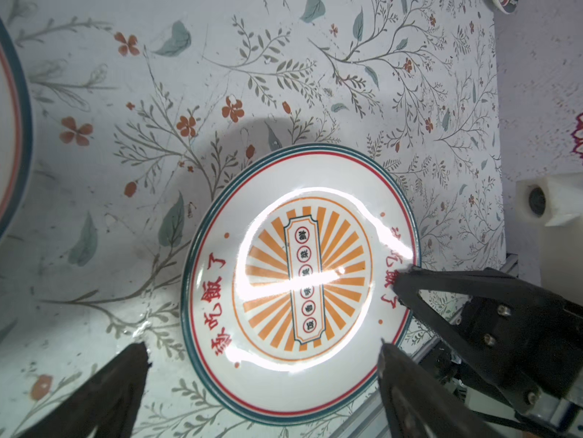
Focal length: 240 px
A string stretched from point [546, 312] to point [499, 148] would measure 43.0 centimeters.
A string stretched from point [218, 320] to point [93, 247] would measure 7.8 centimeters.
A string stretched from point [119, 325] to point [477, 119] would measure 54.1 centimeters.
